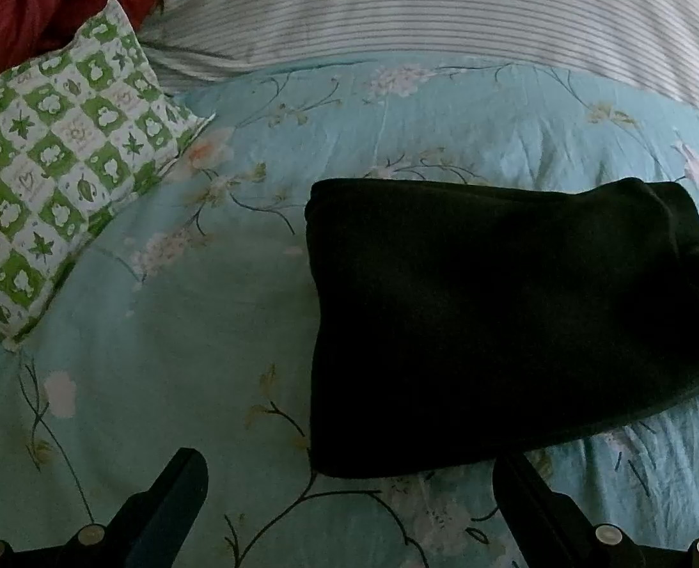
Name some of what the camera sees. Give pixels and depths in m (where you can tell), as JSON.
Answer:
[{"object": "red blanket", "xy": [6, 10]}, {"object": "light blue floral bedsheet", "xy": [204, 362], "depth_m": 0.225}, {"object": "dark pants", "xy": [511, 316], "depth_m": 0.181}]

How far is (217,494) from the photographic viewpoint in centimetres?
16.9

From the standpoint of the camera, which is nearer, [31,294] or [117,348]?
[117,348]

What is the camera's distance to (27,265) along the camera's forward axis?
0.867 feet

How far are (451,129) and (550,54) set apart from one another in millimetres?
222

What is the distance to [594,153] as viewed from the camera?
32.1cm

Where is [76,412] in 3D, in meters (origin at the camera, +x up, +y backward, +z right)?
(-0.075, -0.197, -0.175)

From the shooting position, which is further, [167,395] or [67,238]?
[67,238]

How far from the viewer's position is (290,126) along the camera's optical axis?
15.98 inches

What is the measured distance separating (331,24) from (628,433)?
539 mm

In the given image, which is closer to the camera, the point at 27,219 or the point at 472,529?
the point at 472,529

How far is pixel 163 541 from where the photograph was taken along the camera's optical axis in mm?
72

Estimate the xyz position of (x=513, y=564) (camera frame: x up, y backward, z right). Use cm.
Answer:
(-12.0, -12.9, 7.3)

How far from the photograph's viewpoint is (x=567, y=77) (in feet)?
1.288

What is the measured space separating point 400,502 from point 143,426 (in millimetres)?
150

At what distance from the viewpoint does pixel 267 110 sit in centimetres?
43.5

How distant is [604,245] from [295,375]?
19.8 centimetres

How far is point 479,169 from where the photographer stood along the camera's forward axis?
12.56 inches
